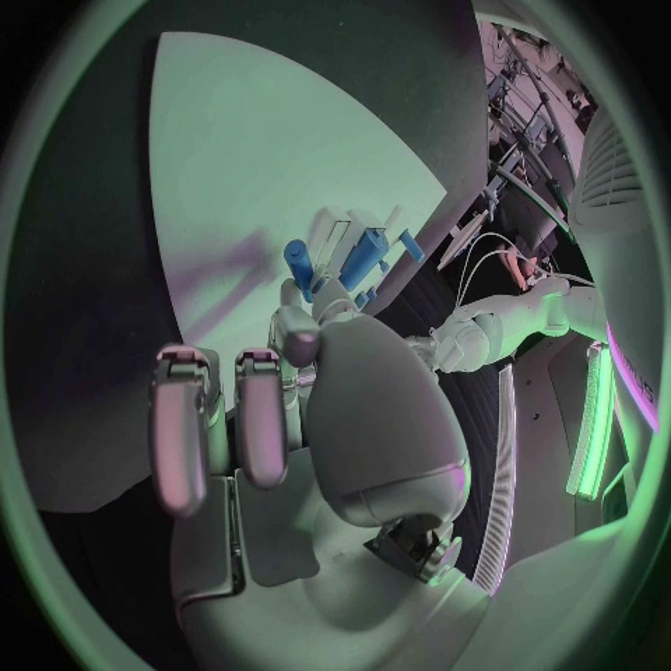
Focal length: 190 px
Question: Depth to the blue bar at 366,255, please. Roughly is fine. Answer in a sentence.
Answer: I'd say 6 inches.

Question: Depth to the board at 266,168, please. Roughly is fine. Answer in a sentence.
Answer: I'd say 3 inches.

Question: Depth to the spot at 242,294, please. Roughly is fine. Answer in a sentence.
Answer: I'd say 5 inches.

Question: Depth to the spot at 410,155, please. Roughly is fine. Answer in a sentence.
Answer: I'd say 6 inches.

